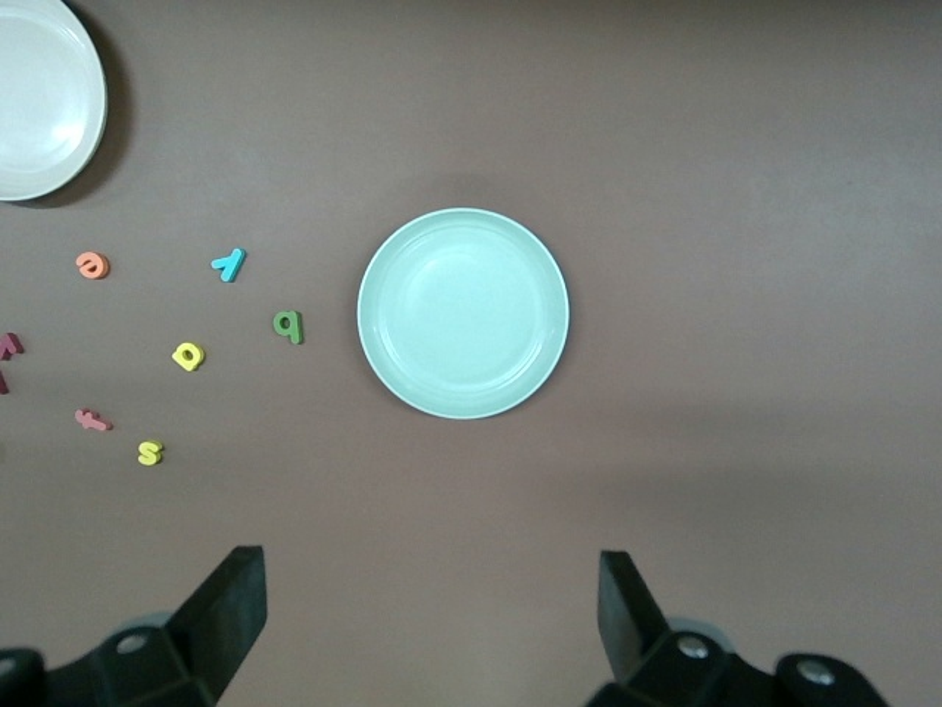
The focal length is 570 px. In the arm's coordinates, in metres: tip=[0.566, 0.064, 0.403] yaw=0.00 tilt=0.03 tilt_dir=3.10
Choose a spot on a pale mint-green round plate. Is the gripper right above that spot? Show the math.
Pale mint-green round plate: pixel (462, 308)
Going straight down, the gripper lands at: (472, 369)
Gap right in the picture ≈ -0.008 m
Gap up in the picture ≈ 0.060 m
Picture right, in the arm's axes = (cos(yaw), sin(yaw)) = (cos(0.00), sin(0.00)) = (1.000, 0.000)
Picture up, in the arm's axes = (-sin(yaw), cos(yaw)) = (0.000, 1.000)
Move = gap right × picture right + gap up × picture up = -0.008 × (1.000, 0.000) + 0.060 × (0.000, 1.000) = (-0.008, 0.060) m
Goal = tip + move = (0.566, 0.064) + (-0.008, 0.060) = (0.558, 0.124) m
Length of the move = √((-0.008)² + 0.060²) = 0.061 m
Lined up (within 0.02 m)? 0.061 ≥ 0.02, so no
